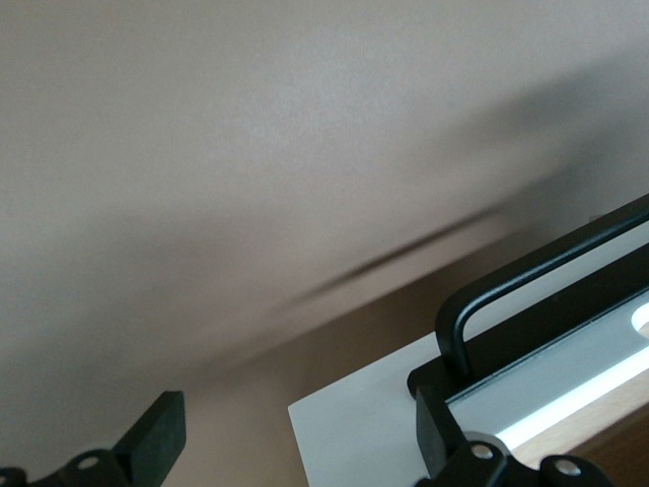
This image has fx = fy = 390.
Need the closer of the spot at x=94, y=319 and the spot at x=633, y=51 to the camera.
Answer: spot at x=94, y=319
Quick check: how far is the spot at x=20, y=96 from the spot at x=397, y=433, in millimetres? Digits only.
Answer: 291
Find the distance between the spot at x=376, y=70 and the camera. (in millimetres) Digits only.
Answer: 297
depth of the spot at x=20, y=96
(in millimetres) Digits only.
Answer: 239
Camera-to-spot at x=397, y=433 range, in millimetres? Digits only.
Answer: 189
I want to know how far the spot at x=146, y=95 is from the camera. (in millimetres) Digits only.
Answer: 258
